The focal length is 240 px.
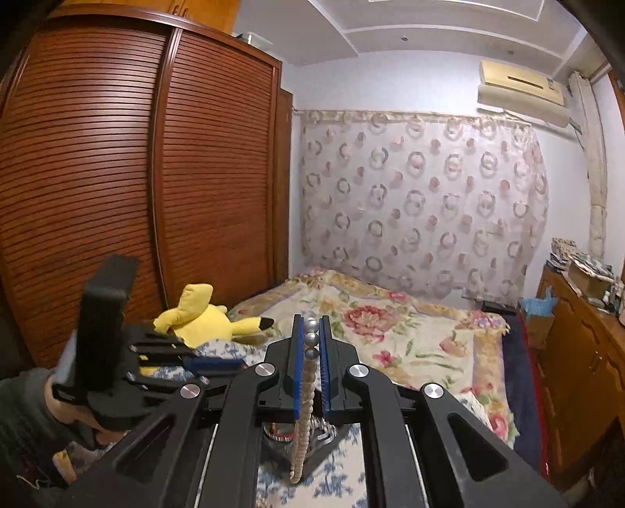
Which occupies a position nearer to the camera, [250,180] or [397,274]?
[250,180]

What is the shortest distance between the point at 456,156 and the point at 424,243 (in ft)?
2.593

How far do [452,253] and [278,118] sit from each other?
165.7 centimetres

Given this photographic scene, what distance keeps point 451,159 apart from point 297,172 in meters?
1.451

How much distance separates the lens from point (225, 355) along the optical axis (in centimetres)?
49.0

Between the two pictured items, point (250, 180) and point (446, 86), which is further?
point (446, 86)

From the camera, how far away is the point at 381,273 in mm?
2134

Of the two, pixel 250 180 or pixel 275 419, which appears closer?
pixel 275 419

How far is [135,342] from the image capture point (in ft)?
0.565

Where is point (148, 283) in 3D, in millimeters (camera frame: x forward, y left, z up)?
(823, 670, -81)

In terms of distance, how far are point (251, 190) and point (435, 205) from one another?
143.5 cm

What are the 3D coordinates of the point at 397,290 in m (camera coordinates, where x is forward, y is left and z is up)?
(2.091, -0.785, -0.246)

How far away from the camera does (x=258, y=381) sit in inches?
2.85

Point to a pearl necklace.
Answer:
(303, 426)

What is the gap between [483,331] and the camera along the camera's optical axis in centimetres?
96.7

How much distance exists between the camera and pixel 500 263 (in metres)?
1.526

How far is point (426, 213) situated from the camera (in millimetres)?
1799

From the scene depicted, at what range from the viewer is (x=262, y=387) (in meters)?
0.072

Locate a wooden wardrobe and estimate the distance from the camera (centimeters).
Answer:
(137,195), 71.2 centimeters

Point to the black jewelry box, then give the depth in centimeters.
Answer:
(313,467), 23.4 centimeters
